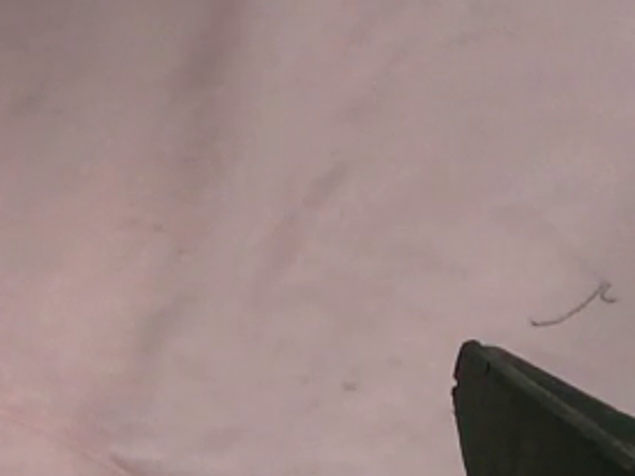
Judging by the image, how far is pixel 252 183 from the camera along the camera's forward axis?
24.8 centimetres

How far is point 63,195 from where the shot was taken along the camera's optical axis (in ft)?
0.746

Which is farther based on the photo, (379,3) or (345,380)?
(345,380)

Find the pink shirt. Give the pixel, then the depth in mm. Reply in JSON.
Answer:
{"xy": [234, 100], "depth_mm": 236}

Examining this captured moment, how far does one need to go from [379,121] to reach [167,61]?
0.064 meters

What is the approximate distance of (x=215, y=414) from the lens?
0.275m

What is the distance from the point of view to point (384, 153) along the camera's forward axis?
0.262 metres

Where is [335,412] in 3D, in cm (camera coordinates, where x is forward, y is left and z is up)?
(29.4, -0.5, -5.6)

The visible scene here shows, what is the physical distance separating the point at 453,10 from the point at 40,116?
0.377 ft

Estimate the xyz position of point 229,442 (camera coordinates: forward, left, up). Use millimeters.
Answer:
(281, 28, -64)

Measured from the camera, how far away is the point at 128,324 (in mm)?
250

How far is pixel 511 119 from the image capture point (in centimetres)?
27.5

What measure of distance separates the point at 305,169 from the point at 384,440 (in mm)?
105

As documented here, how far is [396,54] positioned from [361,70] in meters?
0.011

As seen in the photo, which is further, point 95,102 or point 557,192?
point 557,192

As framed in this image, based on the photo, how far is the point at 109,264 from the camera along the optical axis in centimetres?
24.0

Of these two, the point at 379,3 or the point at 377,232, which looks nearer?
the point at 379,3

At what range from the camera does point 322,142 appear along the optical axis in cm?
25.2
